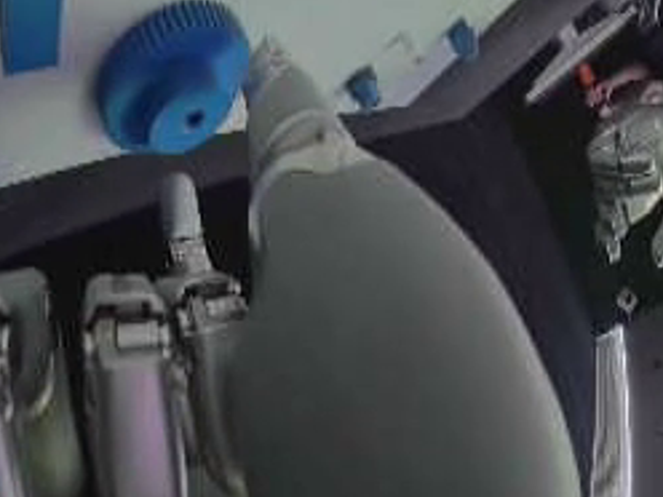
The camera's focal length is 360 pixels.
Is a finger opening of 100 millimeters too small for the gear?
No
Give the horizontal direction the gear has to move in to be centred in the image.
right
